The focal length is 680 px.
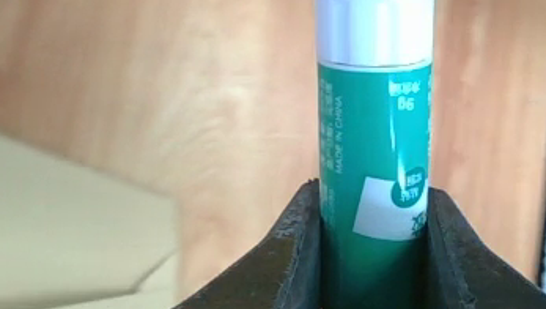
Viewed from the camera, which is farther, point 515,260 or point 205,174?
point 515,260

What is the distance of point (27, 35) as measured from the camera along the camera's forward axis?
0.280 metres

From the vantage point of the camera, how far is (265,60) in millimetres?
305

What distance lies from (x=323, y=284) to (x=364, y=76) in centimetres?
4.1

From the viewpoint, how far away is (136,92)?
0.949 feet

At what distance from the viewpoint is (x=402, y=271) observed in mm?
117

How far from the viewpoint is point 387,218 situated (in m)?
0.113

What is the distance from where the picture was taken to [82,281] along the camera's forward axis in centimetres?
27.8

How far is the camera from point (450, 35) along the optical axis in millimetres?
332

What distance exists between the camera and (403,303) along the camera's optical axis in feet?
0.392

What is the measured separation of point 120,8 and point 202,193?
3.26 inches

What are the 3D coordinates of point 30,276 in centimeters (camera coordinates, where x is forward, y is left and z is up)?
(27.3, 8.9, -4.5)

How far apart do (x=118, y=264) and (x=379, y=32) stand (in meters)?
0.204

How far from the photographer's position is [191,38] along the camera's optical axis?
0.974 feet

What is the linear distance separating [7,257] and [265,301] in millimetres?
209

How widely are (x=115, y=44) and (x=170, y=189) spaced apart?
63 millimetres

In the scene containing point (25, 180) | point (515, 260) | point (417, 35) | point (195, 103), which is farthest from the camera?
point (515, 260)

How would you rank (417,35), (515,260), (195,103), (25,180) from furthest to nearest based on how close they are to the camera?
1. (515,260)
2. (195,103)
3. (25,180)
4. (417,35)

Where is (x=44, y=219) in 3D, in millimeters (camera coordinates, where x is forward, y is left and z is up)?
(276, 85, -24)

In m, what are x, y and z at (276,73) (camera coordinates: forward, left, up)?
(0.306, -0.002, 0.036)

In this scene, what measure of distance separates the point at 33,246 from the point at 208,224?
0.066m

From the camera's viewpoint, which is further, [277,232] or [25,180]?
[25,180]
